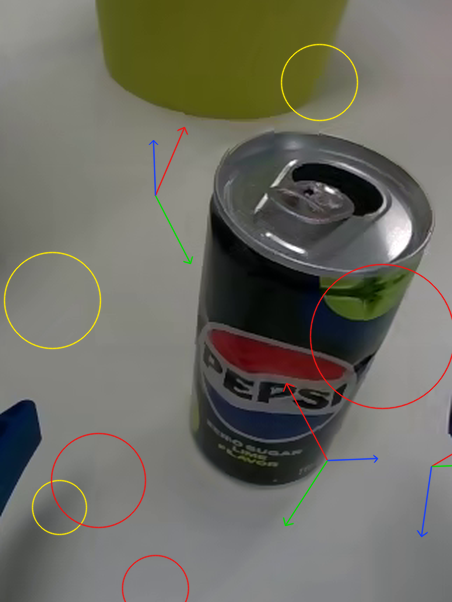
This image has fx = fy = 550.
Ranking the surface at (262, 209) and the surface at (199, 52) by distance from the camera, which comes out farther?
surface at (199, 52)
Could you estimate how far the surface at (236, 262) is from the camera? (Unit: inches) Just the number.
4.7
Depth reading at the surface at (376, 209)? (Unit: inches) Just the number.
5.0
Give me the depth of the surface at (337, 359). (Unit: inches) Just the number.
5.2
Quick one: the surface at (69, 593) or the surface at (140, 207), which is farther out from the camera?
surface at (140, 207)
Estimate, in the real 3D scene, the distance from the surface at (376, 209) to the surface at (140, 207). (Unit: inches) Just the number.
6.6
